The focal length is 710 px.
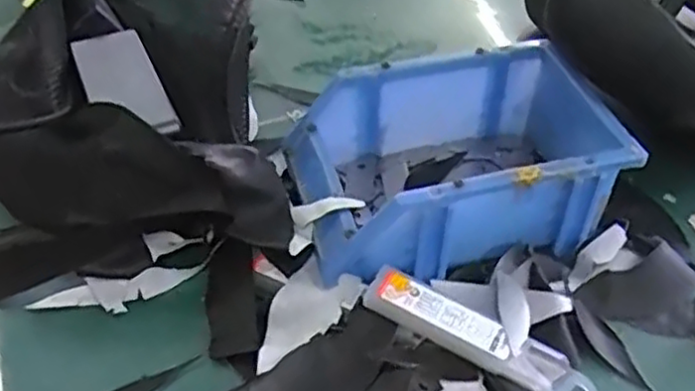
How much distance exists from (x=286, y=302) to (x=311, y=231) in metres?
0.041

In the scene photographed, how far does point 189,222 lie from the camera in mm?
438

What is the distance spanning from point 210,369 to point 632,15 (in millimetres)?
308

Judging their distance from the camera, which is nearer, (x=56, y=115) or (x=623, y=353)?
(x=623, y=353)

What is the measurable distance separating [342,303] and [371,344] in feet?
0.095

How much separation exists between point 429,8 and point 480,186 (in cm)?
39.5

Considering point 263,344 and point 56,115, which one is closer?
point 263,344

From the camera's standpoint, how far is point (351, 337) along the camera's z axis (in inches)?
14.99

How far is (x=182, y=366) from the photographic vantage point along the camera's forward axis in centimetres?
37.7

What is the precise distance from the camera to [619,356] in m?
0.379

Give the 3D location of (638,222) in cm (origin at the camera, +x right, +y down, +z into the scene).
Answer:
(18.1, 1.7, 44.2)

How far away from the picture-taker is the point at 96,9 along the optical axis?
1.698ft

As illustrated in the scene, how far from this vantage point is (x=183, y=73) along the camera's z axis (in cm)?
58.4

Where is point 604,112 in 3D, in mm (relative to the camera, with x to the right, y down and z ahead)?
(147, -48, 408)

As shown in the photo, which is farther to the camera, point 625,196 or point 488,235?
point 625,196

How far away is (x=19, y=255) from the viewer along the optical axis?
0.401 meters

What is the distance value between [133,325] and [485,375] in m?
0.194

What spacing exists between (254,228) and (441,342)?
0.118 metres

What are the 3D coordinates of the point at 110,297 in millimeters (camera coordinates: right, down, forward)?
(-138, 59, 413)

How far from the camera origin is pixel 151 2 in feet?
2.001

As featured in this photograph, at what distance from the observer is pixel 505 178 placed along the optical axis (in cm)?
37.0
